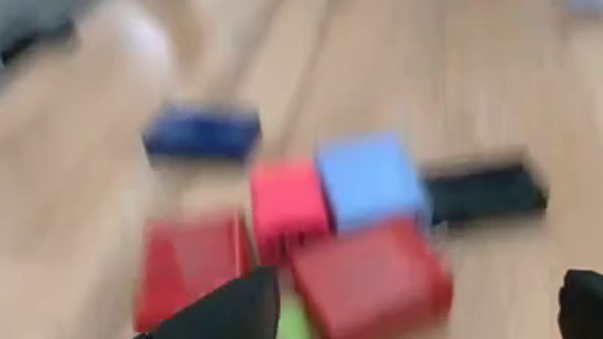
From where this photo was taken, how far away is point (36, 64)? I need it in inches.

17.1 inches

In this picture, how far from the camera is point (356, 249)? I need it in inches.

9.0 inches

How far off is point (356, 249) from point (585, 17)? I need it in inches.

12.1 inches

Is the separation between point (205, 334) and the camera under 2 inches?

no

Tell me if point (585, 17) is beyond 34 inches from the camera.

no

